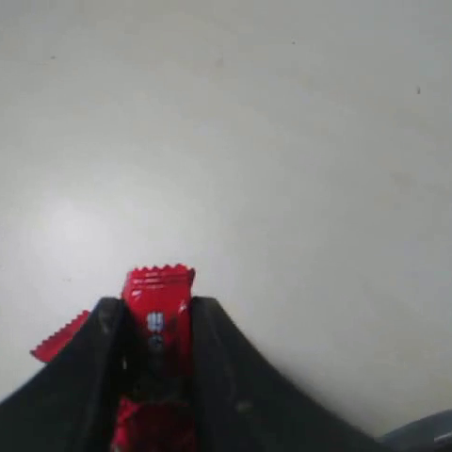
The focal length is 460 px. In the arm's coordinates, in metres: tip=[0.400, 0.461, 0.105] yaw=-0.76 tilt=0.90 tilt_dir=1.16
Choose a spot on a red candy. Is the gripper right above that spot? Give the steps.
Red candy: at (158, 315)
Going straight down, the gripper lands at: (159, 331)
Error right in the picture ≈ 0.005 m
Error up in the picture ≈ 0.001 m
Picture right, in the arm's axes = (cos(yaw), sin(yaw)) = (cos(-0.76), sin(-0.76)) = (0.725, -0.689)
Picture up, in the arm's axes = (-sin(yaw), cos(yaw)) = (0.689, 0.725)
Move = error right × picture right + error up × picture up = 0.005 × (0.725, -0.689) + 0.001 × (0.689, 0.725) = (0.004, -0.003) m
New position = tip + move = (0.400, 0.461) + (0.004, -0.003) = (0.404, 0.458) m
Distance to move = √(0.004² + (-0.003)²) = 0.005 m
Lined up (within 0.02 m)? 0.005 < 0.02, so yes
